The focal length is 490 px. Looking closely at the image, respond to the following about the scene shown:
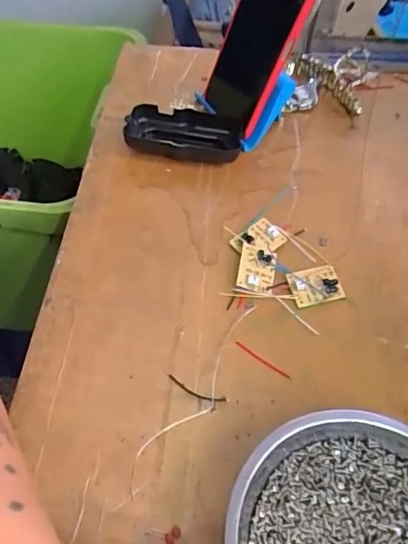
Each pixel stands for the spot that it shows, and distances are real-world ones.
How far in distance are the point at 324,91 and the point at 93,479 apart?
0.45 metres

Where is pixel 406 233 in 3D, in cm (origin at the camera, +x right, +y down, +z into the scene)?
(17.2, -3.3, 43.0)

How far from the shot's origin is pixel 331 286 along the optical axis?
0.39 meters

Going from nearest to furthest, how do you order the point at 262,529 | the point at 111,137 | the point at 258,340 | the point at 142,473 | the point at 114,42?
the point at 262,529 → the point at 142,473 → the point at 258,340 → the point at 111,137 → the point at 114,42

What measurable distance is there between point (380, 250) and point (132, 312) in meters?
0.21

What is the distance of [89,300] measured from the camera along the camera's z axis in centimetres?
37.2

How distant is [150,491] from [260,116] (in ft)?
1.07

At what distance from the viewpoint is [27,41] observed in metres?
0.75

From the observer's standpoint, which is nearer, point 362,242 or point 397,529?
point 397,529

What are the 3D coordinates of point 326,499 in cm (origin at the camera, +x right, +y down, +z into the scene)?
(6.8, 12.7, 28.0)

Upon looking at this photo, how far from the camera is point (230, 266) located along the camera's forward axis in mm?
399

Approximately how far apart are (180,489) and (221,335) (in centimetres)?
10.9

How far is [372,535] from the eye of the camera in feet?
0.89

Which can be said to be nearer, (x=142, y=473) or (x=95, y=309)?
(x=142, y=473)

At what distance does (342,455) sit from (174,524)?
106 mm

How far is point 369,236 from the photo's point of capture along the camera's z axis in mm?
427

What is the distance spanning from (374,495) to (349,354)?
4.01 inches

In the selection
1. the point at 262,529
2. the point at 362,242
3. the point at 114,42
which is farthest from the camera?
the point at 114,42

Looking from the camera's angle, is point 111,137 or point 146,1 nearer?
point 111,137

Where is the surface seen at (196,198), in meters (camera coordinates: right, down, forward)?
(-0.007, -0.067, 0.440)

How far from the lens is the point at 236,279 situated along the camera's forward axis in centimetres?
38.2

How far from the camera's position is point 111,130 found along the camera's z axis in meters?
0.49

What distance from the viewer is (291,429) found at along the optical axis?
0.29 m
